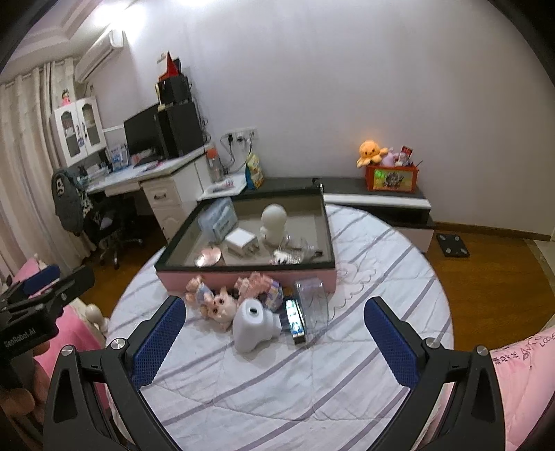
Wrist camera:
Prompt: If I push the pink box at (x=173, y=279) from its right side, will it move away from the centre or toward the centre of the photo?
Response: Away from the centre

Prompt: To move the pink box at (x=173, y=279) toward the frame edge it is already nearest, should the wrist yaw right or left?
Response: Right

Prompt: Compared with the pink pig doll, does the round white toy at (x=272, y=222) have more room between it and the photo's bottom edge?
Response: Yes

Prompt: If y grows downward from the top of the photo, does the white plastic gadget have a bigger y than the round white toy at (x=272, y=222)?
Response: Yes

